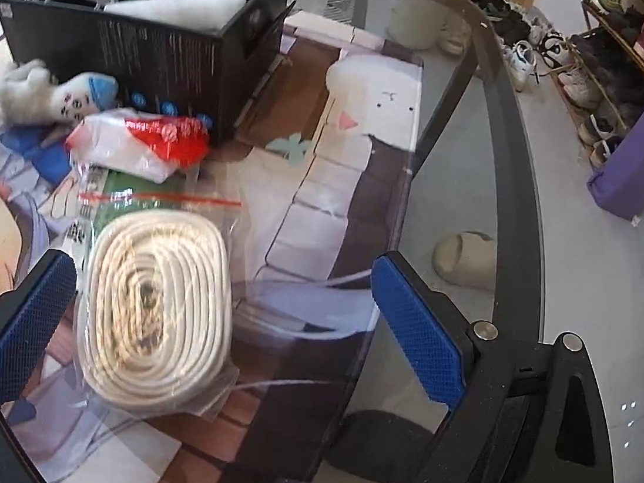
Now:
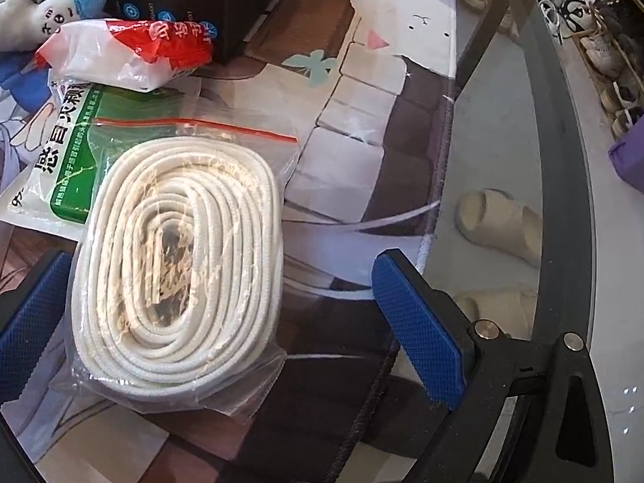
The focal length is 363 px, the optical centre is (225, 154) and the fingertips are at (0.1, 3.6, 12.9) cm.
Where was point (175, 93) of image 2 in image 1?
[179, 176]
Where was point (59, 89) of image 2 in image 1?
[79, 167]
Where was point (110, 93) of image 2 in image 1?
[126, 176]
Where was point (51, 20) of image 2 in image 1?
[69, 104]
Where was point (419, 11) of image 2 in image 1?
[387, 87]
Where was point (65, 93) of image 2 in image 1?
[87, 173]
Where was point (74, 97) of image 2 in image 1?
[95, 178]
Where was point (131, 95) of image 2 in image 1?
[145, 181]
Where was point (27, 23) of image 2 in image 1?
[47, 103]
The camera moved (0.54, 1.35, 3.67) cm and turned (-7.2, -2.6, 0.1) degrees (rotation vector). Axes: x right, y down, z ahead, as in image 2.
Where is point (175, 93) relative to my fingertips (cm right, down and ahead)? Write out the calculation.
In image 1: (179, 176)
Lens distortion: small
Without the rotation = (179, 176) rotated by (7.2, 2.6, -0.1) degrees = (196, 130)
Shift in y = 130 - 93 = 37 px
Pixels from centre = 130 - 154 = -24 px
Depth = (focal length * move down - pixels from centre * move ahead) / shift = (363 * 1.35 - (-24) * 3.67) / 37 = (490.05 - (-88.08)) / 37 = 578.13 / 37 = 15.6 cm
Right of the camera = (x - centre x) * depth / focal length = (175 - 225) * 15.6 / 363 = -2.1 cm
Down from the camera = (y - centre y) * depth / focal length = (93 - 154) * 15.6 / 363 = -2.6 cm
From the fingertips = (right, down, depth) - fingertips = (-2.1, -2.6, 15.6) - (0.1, 3.6, 12.9) = (-2.2, -6.2, 2.7) cm
Would the fingertips close on that exact spot? no
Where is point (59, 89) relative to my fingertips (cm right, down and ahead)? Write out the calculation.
In image 1: (79, 167)
Lens distortion: too large to triangulate
Depth ~ 13.9 cm
Right of the camera ~ -7.0 cm
Down from the camera ~ -2.8 cm
From the fingertips = (right, down, depth) - fingertips = (-7.0, -2.8, 13.9) - (0.1, 3.6, 12.9) = (-7.1, -6.4, 1.0) cm
Would the fingertips close on that exact spot? no
